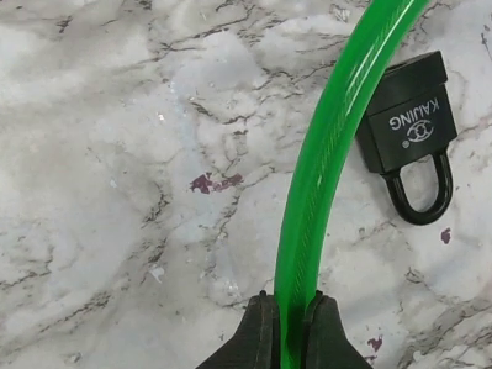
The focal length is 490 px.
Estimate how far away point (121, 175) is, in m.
0.215
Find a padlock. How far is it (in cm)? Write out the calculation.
Pixel: (407, 125)
Edges: (394, 66), (422, 224)
Size in the image = sqrt((422 - 394)^2 + (224 - 66)^2) = 160 px
Actual size ≈ 8.6 cm
Distance from the camera = focal length * actual size / size in the image = 490 * 8.6 / 160 = 26.3 cm
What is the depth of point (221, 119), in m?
0.231
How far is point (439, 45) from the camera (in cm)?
28.0
